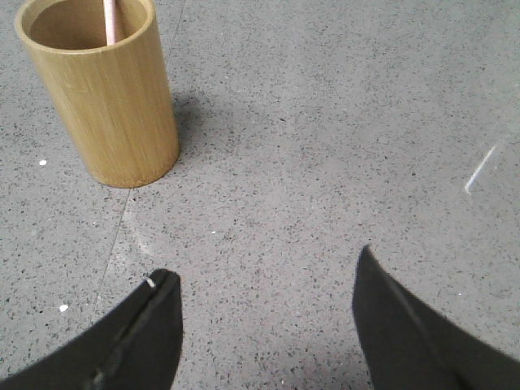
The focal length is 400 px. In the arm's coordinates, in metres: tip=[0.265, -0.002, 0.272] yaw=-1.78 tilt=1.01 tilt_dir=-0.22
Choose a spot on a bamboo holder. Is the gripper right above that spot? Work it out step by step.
Bamboo holder: at (109, 91)
Going straight down, the gripper lands: below the picture
Offset right in the picture ~ -0.094 m
Offset up in the picture ~ 0.152 m
Picture right, in the arm's axes = (cos(yaw), sin(yaw)) = (cos(-1.78), sin(-1.78)) = (-0.208, -0.978)
Picture up, in the arm's axes = (-sin(yaw), cos(yaw)) = (0.978, -0.208)
Move = offset right * picture right + offset up * picture up = -0.094 * (-0.208, -0.978) + 0.152 * (0.978, -0.208) = (0.168, 0.060) m
Target = tip + move = (0.265, -0.002) + (0.168, 0.060) = (0.433, 0.058) m
Distance to move = sqrt(0.168**2 + 0.060**2) = 0.178 m
Lined up (within 0.02 m)? 0.178 >= 0.02, so no
